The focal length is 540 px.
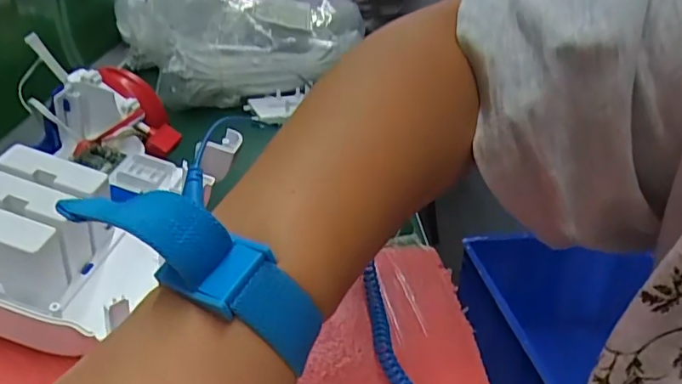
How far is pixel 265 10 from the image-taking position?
718mm

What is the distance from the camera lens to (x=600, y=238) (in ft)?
0.813

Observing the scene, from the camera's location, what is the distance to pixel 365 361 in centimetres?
29.3

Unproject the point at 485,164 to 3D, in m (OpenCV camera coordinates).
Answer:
(0.065, -0.012, 0.243)

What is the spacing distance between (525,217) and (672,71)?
89 mm

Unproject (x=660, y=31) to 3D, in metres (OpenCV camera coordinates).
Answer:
(0.115, -0.058, 0.196)

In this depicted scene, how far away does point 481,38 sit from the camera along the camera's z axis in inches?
9.32

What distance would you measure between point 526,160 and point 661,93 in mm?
56

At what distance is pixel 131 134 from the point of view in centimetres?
42.0

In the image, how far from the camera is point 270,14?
71.2 centimetres

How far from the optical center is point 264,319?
0.510 ft

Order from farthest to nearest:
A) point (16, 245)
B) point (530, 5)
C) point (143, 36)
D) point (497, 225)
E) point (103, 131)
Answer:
point (497, 225) → point (143, 36) → point (103, 131) → point (16, 245) → point (530, 5)

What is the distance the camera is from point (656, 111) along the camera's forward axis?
20.3 cm

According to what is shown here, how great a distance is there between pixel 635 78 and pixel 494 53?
5.7 centimetres

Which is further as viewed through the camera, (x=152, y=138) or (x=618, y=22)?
(x=152, y=138)

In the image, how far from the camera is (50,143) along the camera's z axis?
402 millimetres

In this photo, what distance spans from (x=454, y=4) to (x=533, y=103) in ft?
0.223

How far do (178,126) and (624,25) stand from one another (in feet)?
1.702

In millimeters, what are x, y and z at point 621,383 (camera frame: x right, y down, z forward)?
(115, 79, 222)

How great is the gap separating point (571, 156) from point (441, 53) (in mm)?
73

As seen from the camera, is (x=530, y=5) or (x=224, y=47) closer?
(x=530, y=5)

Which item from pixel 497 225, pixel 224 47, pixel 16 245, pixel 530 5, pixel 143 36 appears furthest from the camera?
pixel 497 225

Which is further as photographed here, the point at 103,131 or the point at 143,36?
the point at 143,36
